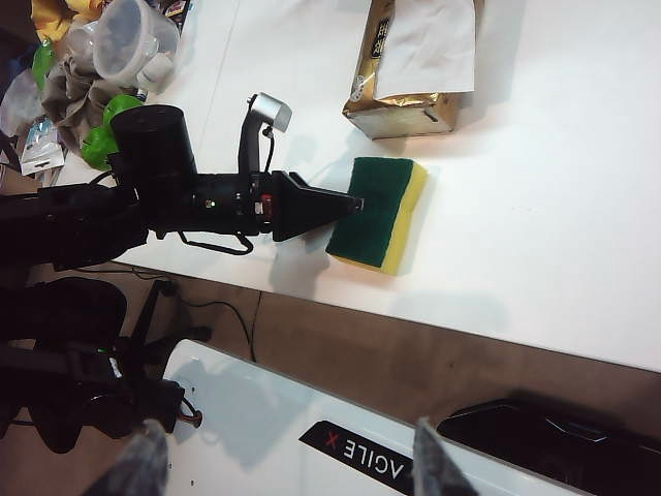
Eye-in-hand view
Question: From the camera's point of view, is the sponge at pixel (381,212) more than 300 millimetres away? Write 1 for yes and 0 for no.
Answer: 1

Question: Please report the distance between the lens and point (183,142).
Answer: About 408 millimetres.

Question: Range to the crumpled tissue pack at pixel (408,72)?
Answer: About 410 millimetres.

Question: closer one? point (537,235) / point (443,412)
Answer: Point (537,235).

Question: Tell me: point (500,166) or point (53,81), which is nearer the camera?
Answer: Point (500,166).

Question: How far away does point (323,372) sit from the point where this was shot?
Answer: About 1489 millimetres.

